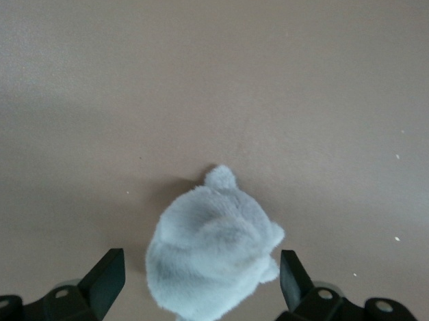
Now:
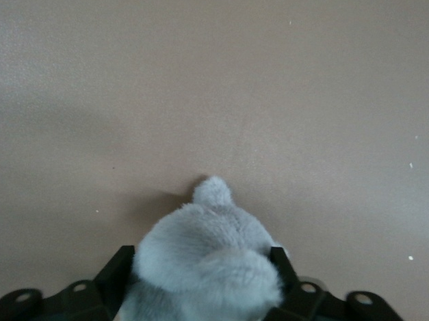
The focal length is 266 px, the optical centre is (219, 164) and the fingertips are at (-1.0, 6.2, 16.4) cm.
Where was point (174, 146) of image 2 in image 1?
[189, 140]
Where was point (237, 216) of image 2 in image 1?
[238, 196]
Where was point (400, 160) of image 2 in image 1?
[387, 152]
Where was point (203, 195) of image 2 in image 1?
[212, 180]
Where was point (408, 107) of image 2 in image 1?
[395, 105]
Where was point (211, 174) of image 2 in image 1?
[219, 163]
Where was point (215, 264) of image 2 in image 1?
[214, 226]
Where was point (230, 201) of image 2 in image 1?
[235, 185]
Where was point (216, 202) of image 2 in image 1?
[222, 186]
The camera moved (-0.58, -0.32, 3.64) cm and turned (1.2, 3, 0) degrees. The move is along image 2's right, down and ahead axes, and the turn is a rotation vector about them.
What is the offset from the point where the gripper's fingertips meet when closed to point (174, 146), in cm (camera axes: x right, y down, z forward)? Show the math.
Match in image 1: (189, 140)
Lens distortion: small
Without the rotation = (189, 140) rotated by (-1.2, -3, 0) degrees = (175, 145)
Shift in x = 175 - 174 = 1 px, too small to triangulate
Estimated depth: about 16.9 cm
Right of the camera = (x - centre x) * depth / focal length = (174 - 219) * 16.9 / 266 = -2.9 cm
Down from the camera = (y - centre y) * depth / focal length = (146 - 164) * 16.9 / 266 = -1.1 cm
From the fingertips = (right, down, depth) - fingertips = (-2.9, -1.1, 16.9) - (-1.0, 6.2, 16.4) = (-1.9, -7.3, 0.5) cm
Between the fingers? no
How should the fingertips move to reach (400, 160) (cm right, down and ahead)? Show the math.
Match in image 1: (387, 152)
Lens distortion: small
Without the rotation = (387, 152) rotated by (-1.2, -3, 0) degrees = (368, 158)
Shift in x = 368 - 400 = -32 px
Pixels from centre = 368 - 219 = 149 px
Depth = (focal length * move right - pixels from centre * move ahead) / shift = (266 * (-0.58) - 149 * 3.64) / (-32) = (-154.28 - 542.36) / (-32) = -696.64 / (-32) = 21.8 cm
Right of the camera: about 15.1 cm
Down from the camera: about -0.3 cm
From the fingertips = (right, down, depth) - fingertips = (15.1, -0.3, 21.8) - (-1.0, 6.2, 16.4) = (16.1, -6.5, 5.4) cm
Between the fingers? no
